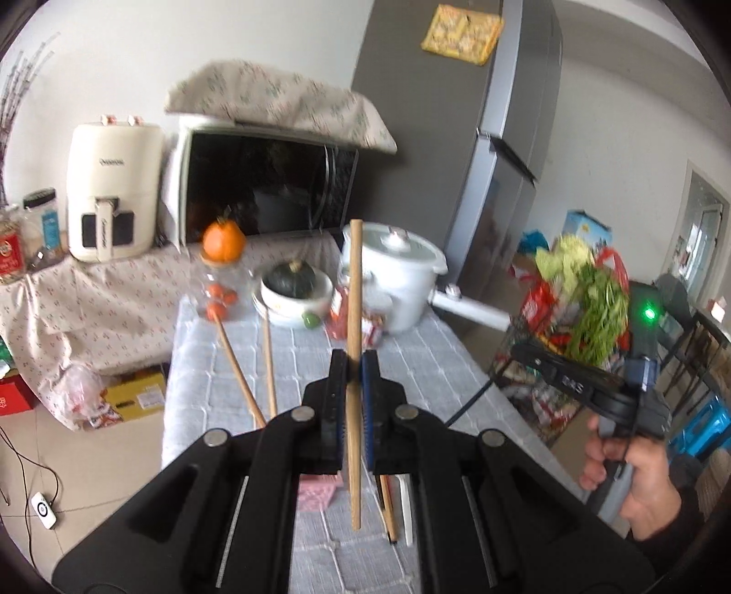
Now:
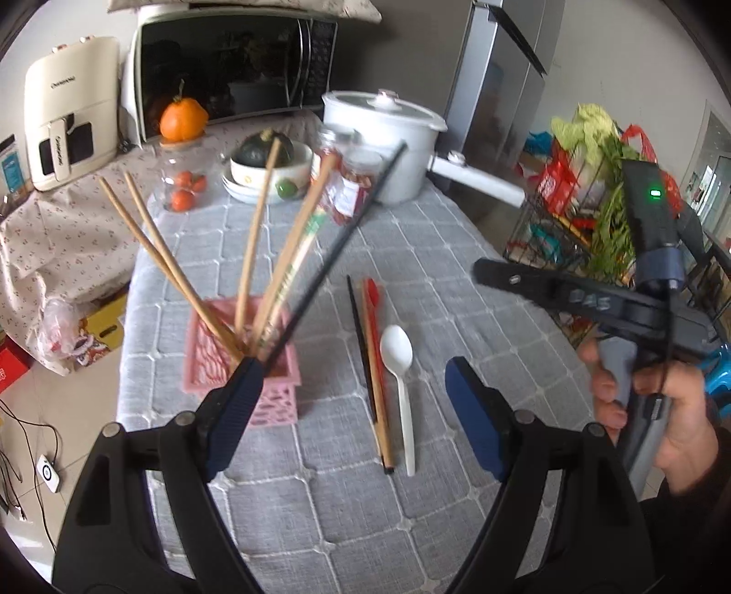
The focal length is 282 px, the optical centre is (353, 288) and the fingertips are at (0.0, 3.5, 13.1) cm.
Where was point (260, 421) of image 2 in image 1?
[298, 508]
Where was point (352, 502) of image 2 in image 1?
[366, 564]
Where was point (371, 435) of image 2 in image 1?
[380, 518]
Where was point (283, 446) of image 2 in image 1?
[315, 525]
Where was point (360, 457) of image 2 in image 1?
[371, 533]
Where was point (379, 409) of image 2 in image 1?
[386, 499]
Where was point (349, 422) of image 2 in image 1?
[363, 509]
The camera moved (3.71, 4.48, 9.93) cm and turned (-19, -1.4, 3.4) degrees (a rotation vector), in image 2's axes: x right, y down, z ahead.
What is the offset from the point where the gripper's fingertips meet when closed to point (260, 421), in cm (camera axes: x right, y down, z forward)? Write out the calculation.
Same point in image 1: (298, 508)
Lens distortion: noticeable, but triangulation still works here
Corrected for the turn = (298, 508) rotated by (19, 1.4, -3.4) degrees = (322, 386)
Parallax in x = 322 - 260 = 62 px
Pixels from centre = 322 - 353 = -31 px
Depth = (focal length * move right - pixels from centre * move ahead) / parallax = (282 * 3.71 - (-31) * 9.93) / 62 = (1046.22 - (-307.83)) / 62 = 1354.05 / 62 = 21.8 cm
Right of the camera: about -8.3 cm
Down from the camera: about 11.6 cm
From the fingertips = (right, down, depth) - fingertips = (-8.3, 11.6, 21.8) - (0.0, 3.5, 13.1) = (-8.3, 8.1, 8.7) cm
Would closing now pinch that exact spot? no
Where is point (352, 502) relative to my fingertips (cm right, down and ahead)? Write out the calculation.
Same point in image 1: (366, 564)
Lens distortion: too large to triangulate
Depth by eye: about 18.6 cm
Right of the camera: about -0.1 cm
Down from the camera: about 18.0 cm
From the fingertips = (right, down, depth) - fingertips = (-0.1, 18.0, 18.6) - (0.0, 3.5, 13.1) = (-0.1, 14.5, 5.5) cm
Would closing now pinch that exact spot? no
